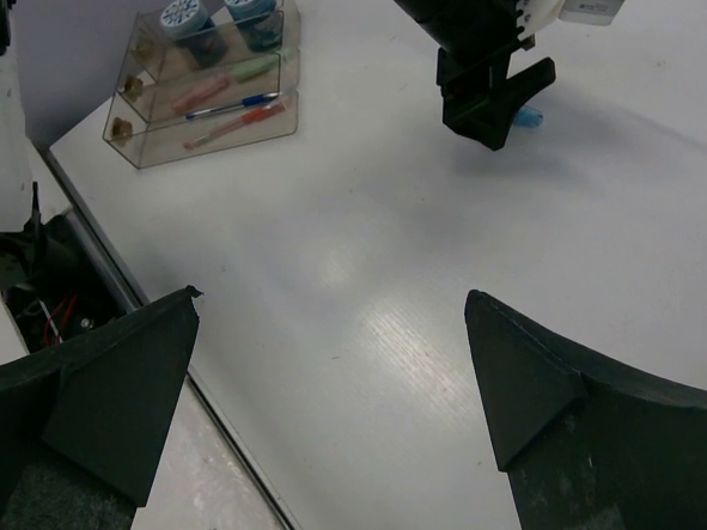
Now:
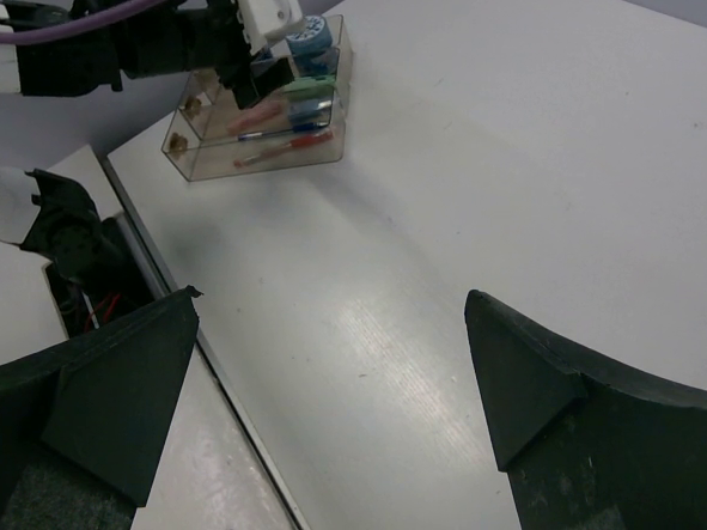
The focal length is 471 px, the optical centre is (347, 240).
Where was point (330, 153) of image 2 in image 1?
[284, 126]
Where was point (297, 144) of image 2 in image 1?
[248, 119]
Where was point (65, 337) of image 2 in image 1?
[21, 346]
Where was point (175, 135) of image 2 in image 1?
[117, 121]
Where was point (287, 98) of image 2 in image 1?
[233, 70]
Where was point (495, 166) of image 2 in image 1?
hidden
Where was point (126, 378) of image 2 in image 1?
on the gripper
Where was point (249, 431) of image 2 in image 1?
[225, 425]
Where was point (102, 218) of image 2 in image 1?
[48, 216]
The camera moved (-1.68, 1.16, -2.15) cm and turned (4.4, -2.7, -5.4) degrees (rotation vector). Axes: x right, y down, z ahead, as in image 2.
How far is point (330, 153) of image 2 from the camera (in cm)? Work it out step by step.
In image 1: (284, 126)
Lens distortion: small
Without the rotation = (284, 126) rotated by (-4.4, 2.7, 5.4) degrees = (316, 160)
Parallax in x = 316 − 330 = -14 px
Pixels from centre = 316 − 347 = -31 px
Depth = (focal length × move right − pixels from centre × move ahead) ÷ parallax = (471 × (-1.68) − (-31) × (-2.15)) ÷ (-14) = (-791.28 − 66.65) ÷ (-14) = -857.93 ÷ (-14) = 61.3 cm
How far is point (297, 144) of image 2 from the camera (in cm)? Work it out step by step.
In image 1: (248, 119)
Lens distortion: small
Without the rotation = (248, 119) rotated by (-4.4, 2.7, 5.4) degrees = (282, 150)
Parallax in x = 282 − 297 = -15 px
Pixels from centre = 282 − 347 = -65 px
Depth = (focal length × move right − pixels from centre × move ahead) ÷ parallax = (471 × (-1.68) − (-65) × (-2.15)) ÷ (-15) = (-791.28 − 139.75) ÷ (-15) = -931.03 ÷ (-15) = 62.1 cm
